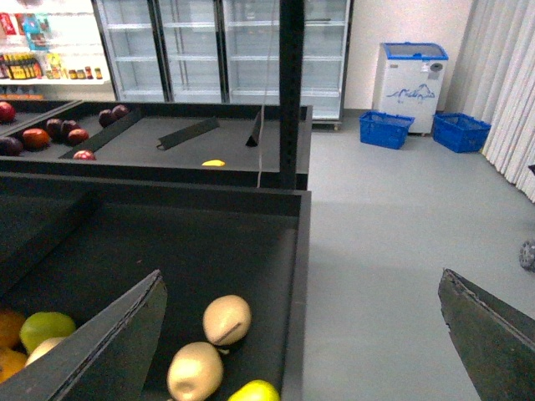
### For alignment with the pale yellow fruit at [199, 386], how should the TCP move across and up or down in its own frame?
101 millimetres to the left and 368 millimetres down.

### From the tips of the fingers, how far forward along the approach axis is the pale yellow fruit at [199, 386]?
188 millimetres along the approach axis.

